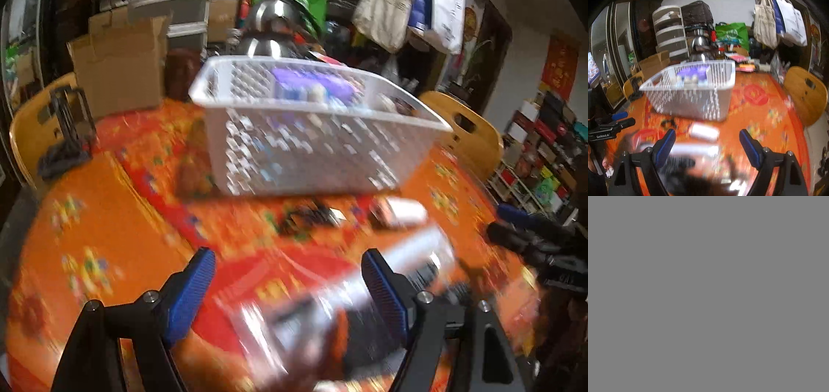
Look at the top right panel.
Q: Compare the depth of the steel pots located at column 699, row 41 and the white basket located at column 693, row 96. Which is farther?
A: steel pots
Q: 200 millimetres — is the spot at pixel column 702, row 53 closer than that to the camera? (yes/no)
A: no
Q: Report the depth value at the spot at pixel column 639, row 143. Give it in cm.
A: 22.0
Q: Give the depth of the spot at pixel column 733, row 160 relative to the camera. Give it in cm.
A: 17.0
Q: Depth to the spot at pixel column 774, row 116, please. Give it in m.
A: 0.247
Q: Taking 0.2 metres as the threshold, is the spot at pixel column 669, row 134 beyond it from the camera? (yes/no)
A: no
